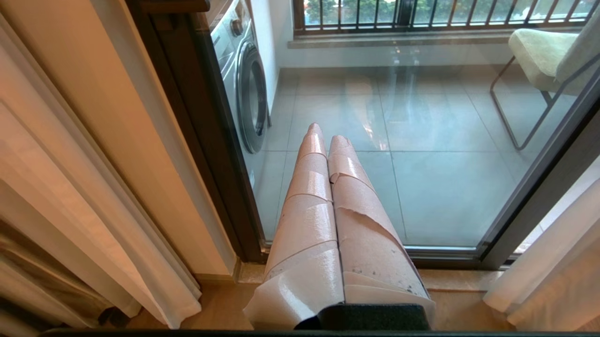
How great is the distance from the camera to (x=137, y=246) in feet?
2.35

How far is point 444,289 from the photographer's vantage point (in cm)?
106.5

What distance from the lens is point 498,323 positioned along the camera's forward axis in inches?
38.77

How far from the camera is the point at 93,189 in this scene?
608 mm

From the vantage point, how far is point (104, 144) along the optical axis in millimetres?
681

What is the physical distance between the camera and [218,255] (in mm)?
962

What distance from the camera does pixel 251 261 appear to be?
111.9cm

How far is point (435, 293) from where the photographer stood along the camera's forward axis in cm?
107.4

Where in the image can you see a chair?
(543,55)
